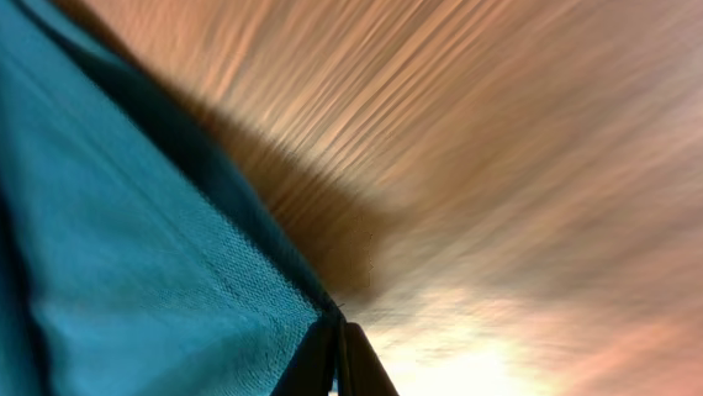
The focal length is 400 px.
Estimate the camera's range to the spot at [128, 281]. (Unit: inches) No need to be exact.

~5 inches

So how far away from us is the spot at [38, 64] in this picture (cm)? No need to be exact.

~12 centimetres

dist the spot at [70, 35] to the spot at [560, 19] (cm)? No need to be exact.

~13 centimetres

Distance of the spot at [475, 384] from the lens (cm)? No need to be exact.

~12 centimetres

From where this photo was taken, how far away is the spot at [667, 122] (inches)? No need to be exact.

~3 inches

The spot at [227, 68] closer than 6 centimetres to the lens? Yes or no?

no

